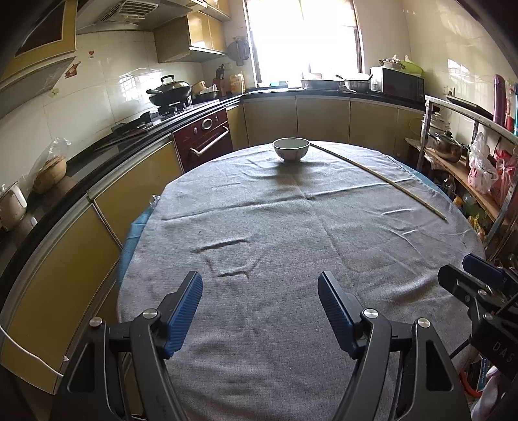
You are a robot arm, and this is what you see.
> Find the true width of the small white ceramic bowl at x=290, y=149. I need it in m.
0.101
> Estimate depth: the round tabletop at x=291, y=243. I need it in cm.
34.3
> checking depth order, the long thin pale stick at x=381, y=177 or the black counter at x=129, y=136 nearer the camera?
long thin pale stick
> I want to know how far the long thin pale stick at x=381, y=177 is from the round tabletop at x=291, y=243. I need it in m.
0.361
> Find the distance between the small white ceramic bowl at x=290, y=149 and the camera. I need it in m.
0.547
